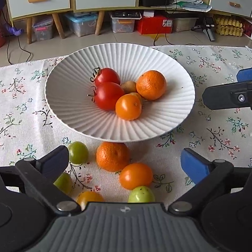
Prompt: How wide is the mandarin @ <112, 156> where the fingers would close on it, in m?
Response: It measures about 0.037 m.

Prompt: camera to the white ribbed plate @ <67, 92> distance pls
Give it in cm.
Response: Estimated at 26.5 cm.

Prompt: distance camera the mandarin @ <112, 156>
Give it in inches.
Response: Somewhere near 7.8 in.

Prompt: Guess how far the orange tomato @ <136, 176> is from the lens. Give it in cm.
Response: Estimated at 18.7 cm.

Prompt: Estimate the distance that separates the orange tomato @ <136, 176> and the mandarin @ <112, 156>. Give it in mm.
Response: It comes to 32 mm.

